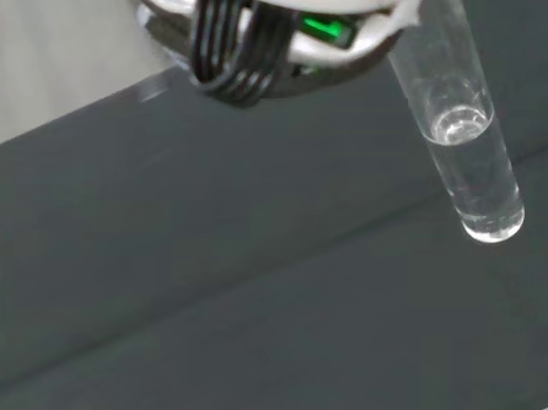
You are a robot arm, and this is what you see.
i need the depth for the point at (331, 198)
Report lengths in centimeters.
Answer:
58.1
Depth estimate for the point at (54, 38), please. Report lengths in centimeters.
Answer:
134.1
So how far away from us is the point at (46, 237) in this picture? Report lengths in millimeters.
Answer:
654
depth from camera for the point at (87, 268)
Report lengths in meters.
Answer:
0.609
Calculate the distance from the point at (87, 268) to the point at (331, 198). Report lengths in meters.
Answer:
0.206
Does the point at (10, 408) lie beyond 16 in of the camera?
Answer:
yes
